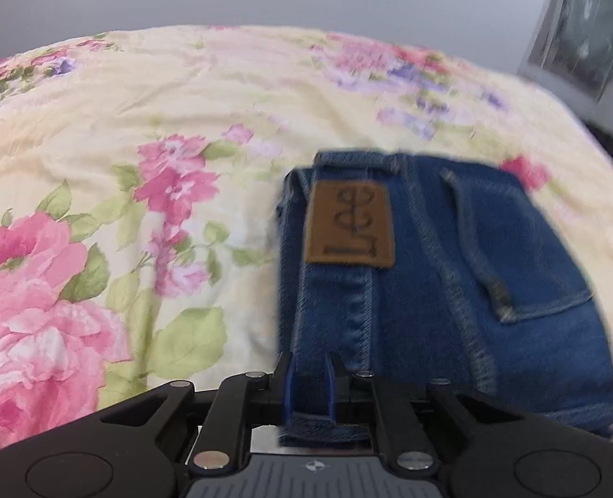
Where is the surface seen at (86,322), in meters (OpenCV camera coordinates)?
(-0.138, 0.043, 0.180)

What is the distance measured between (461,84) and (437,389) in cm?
70.0

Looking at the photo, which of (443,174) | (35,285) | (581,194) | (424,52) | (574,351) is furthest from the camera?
(424,52)

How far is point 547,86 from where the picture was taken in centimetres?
174.8

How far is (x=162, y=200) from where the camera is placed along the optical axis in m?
0.257

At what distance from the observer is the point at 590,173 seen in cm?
45.3

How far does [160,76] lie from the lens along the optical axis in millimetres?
423

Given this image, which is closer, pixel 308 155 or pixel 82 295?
pixel 82 295

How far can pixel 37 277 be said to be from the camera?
7.61 inches

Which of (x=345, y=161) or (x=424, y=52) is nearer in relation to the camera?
(x=345, y=161)

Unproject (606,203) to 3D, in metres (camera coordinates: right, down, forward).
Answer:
(0.482, -0.086, 0.397)

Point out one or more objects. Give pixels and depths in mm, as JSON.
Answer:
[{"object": "blue jeans", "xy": [442, 282], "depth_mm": 193}, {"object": "floral bedspread", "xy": [80, 151], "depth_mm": 288}]

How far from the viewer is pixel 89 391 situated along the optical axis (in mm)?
152

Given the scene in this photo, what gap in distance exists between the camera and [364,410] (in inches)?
3.61

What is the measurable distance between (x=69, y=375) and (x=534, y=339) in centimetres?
27.6

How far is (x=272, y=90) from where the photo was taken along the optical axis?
16.51 inches

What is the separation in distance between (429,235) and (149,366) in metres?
0.193

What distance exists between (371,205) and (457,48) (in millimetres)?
1965
